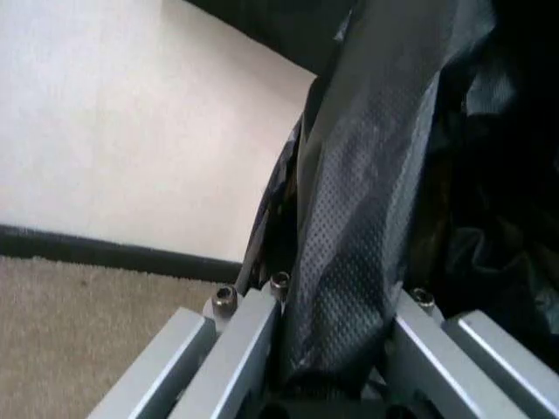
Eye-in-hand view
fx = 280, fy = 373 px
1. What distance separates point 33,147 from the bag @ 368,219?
47.6cm
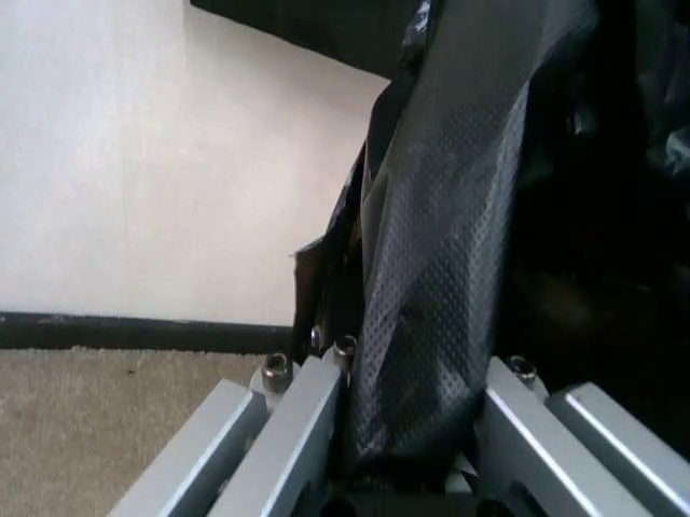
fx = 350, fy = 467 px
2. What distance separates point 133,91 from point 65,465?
35.0cm
